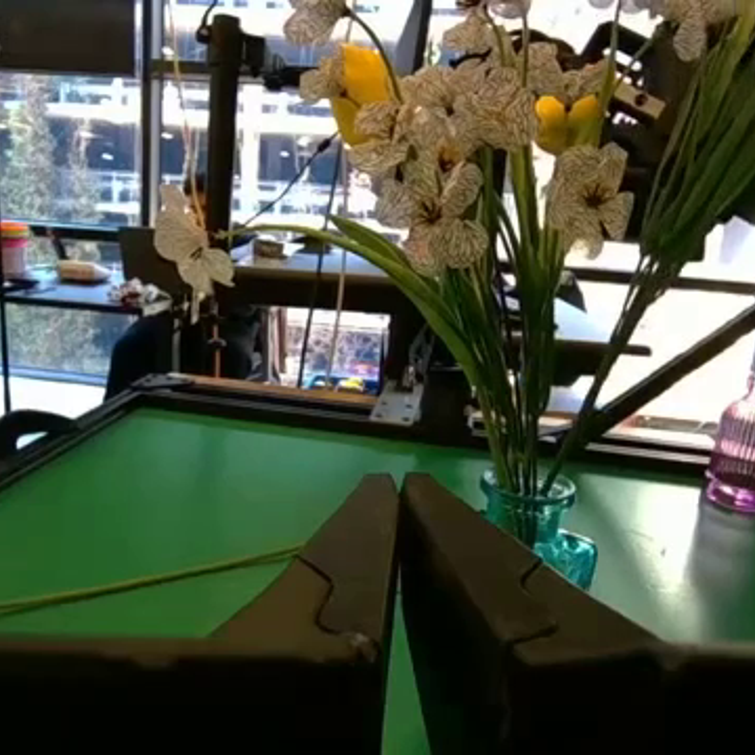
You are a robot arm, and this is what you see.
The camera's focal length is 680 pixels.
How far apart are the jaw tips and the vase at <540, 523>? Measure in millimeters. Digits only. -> 234
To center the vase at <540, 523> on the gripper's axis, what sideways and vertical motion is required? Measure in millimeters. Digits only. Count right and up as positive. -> [86, -116]
